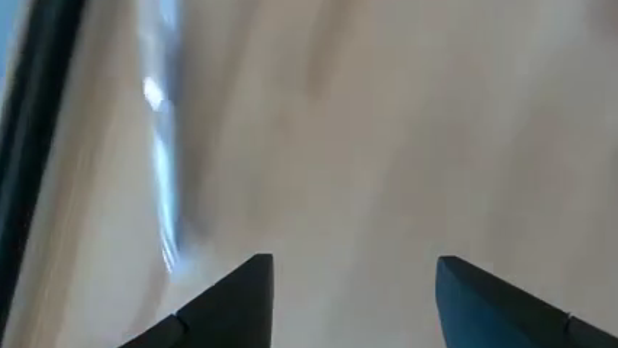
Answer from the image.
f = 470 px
how far apart the spot at pixel (393, 306) and the spot at pixel (502, 241)
(A) 2.3 inches (B) 1.1 inches
A
Give me the range from the camera to the spot at pixel (393, 306).
(A) 1.9 inches (B) 0.9 inches (C) 4.1 inches (D) 8.9 inches
D
Give me the range from the camera to the spot at pixel (13, 129).
(A) 18.6 inches (B) 33.0 inches (C) 10.5 inches
C
